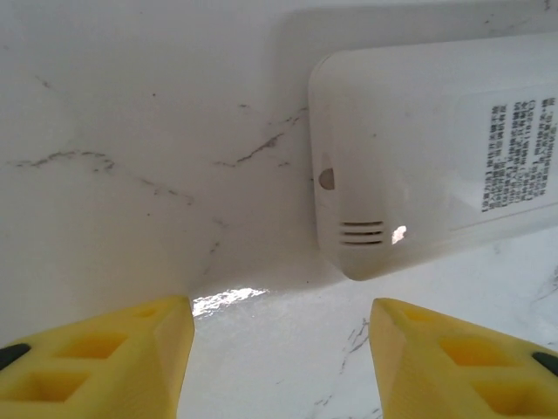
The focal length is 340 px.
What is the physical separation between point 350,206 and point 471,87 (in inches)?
1.46

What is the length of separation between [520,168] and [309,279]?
62 millimetres

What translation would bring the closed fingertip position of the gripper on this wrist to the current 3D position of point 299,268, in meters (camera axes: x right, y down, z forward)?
(0.005, -0.013, 0.002)

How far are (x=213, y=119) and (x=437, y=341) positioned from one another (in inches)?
2.65

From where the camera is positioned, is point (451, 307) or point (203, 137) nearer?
point (203, 137)

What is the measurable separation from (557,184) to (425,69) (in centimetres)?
5.1

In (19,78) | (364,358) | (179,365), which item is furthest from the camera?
(364,358)

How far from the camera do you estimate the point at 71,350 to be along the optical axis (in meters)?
0.067

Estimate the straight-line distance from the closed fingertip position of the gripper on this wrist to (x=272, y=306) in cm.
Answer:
0.4

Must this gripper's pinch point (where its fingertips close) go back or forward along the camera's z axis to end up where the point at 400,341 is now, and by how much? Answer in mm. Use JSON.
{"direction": "back", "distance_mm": 23}

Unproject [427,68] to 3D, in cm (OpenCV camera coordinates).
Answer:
(3.2, -3.0, 7.3)

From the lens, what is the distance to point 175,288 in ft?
0.291

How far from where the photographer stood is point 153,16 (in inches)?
2.69

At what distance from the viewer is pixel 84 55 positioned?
6.7 cm

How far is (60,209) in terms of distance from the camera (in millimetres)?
75

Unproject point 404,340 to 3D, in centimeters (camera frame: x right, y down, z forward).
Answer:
(2.6, 2.7, 7.0)

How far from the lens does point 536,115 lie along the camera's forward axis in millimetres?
80

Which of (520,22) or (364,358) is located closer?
(520,22)

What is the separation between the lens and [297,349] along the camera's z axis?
0.106 meters

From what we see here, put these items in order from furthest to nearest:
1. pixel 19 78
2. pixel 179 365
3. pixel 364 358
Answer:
pixel 364 358 > pixel 179 365 > pixel 19 78

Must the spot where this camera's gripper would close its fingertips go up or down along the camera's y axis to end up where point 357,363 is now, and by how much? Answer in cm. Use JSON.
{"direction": "down", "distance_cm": 2.3}

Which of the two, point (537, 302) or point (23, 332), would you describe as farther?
point (537, 302)

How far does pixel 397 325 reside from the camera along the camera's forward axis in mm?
75

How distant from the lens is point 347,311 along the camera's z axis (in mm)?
107

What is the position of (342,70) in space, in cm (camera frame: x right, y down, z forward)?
(1.4, -3.1, 7.5)

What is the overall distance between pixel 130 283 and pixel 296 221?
0.045 metres

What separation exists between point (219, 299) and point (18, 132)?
60 millimetres
